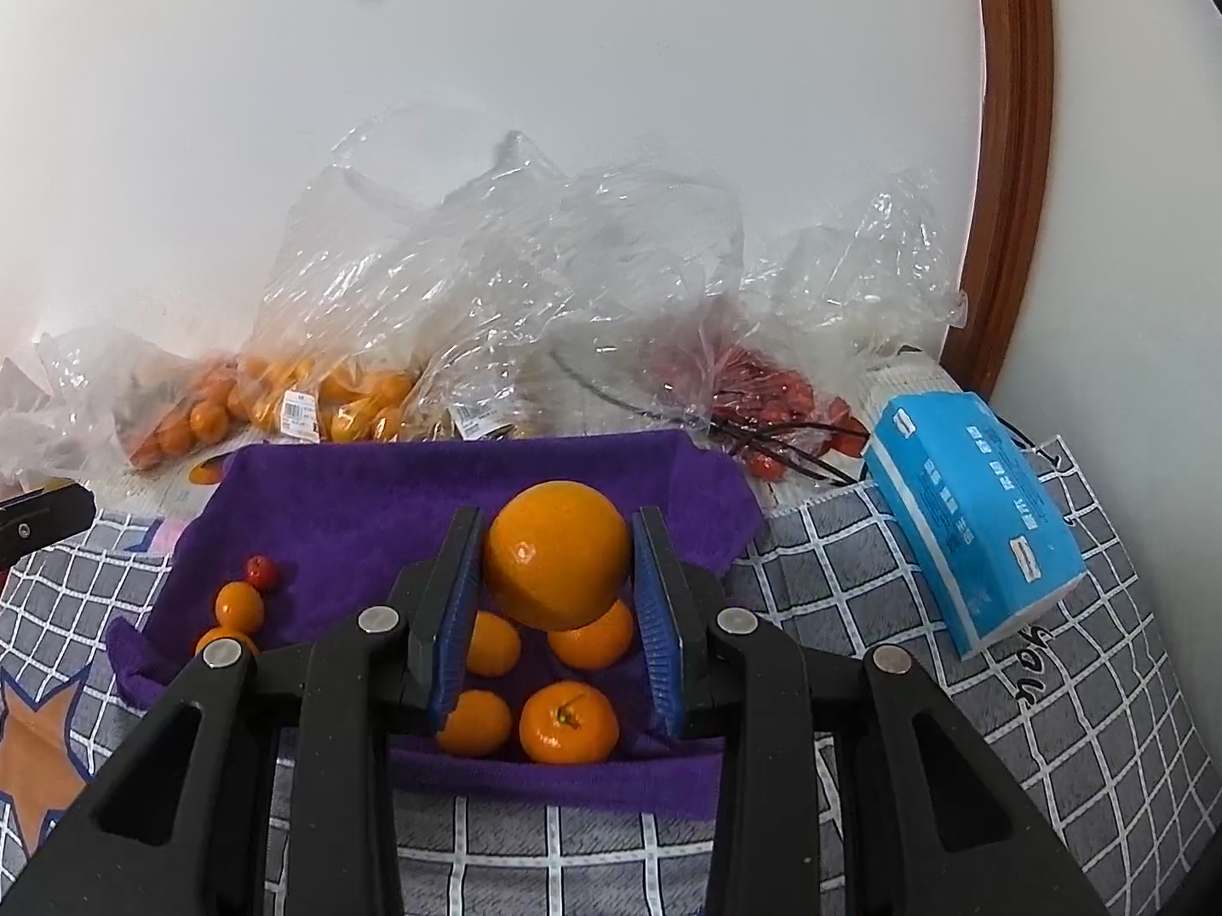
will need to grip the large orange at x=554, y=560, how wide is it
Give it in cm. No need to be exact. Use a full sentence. Side to side, the width of the large orange at x=554, y=560 is about 3 cm.
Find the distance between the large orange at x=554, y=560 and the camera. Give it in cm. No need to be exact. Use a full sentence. From the lens, the large orange at x=554, y=560 is about 10 cm away.
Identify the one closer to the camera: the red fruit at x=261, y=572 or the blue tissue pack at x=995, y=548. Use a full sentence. Of the red fruit at x=261, y=572 and the blue tissue pack at x=995, y=548, the camera is closer to the blue tissue pack.
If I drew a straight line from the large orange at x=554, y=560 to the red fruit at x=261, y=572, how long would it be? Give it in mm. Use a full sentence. Between the large orange at x=554, y=560 and the red fruit at x=261, y=572, the distance is 265 mm.
